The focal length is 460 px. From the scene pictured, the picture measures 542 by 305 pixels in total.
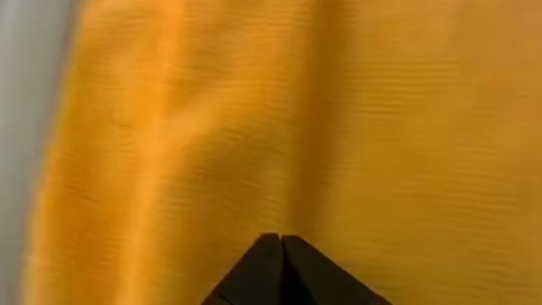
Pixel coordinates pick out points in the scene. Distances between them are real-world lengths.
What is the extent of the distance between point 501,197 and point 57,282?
0.12 meters

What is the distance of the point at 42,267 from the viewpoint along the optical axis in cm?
13.2

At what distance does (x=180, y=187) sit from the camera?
0.13m

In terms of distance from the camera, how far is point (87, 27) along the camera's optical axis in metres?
0.16

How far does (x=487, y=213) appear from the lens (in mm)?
121

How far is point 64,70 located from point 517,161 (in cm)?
14.1

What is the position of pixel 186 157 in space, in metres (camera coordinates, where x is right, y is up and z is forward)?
(-0.025, -0.002, 0.132)

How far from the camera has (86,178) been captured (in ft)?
0.47

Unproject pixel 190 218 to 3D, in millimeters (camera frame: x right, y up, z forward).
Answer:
(-23, -19, 128)

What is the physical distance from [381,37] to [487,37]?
0.03 meters

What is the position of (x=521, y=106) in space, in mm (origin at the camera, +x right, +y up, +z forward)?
(67, 12, 128)

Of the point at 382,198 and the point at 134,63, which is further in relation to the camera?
the point at 134,63

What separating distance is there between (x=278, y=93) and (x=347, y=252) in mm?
49

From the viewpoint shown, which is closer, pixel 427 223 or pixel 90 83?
pixel 427 223

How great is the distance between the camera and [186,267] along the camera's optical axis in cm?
12.5

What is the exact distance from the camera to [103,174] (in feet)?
0.47

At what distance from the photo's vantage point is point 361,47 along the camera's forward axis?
14.1 centimetres

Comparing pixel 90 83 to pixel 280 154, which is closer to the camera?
pixel 280 154

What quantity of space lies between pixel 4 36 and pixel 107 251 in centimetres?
9.1

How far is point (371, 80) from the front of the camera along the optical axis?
0.450 ft
